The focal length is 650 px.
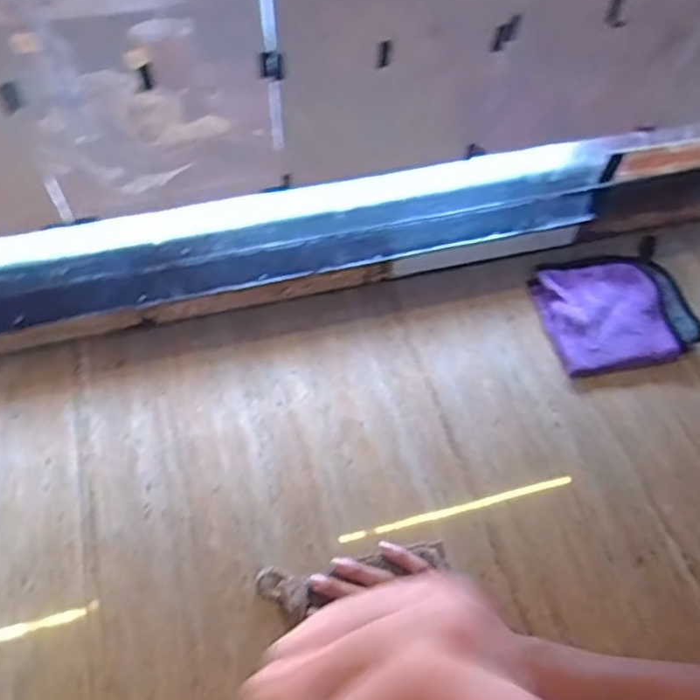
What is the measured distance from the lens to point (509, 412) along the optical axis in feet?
2.208

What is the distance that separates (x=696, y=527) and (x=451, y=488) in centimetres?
23.5

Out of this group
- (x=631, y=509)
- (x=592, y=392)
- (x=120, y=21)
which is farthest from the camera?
(x=592, y=392)

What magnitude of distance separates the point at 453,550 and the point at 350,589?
0.340ft

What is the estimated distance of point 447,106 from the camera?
631mm

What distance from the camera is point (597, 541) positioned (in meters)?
0.597

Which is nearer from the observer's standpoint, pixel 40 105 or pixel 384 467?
pixel 40 105

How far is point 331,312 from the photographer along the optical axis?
75.2 centimetres

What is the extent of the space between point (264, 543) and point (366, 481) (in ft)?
0.365

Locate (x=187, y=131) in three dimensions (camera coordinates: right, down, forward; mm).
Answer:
(-144, -193, 581)

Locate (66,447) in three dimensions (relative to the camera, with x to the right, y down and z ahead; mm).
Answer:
(-277, 95, 634)

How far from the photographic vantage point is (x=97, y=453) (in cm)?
63.1

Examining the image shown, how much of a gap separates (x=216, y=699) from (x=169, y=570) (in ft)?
0.383

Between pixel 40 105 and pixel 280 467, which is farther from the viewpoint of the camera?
pixel 280 467

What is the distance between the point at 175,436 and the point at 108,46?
34.7 cm

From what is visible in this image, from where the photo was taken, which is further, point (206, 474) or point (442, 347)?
point (442, 347)

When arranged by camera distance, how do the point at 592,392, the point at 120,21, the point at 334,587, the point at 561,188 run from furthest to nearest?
the point at 561,188 → the point at 592,392 → the point at 334,587 → the point at 120,21

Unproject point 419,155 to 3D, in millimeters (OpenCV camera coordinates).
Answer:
(71, -196, 662)

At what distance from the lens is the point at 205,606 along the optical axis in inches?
21.91

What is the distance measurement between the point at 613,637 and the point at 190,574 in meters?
0.375

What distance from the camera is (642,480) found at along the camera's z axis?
63.4 cm

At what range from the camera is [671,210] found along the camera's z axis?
0.819 metres

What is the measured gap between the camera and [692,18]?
66.2 cm
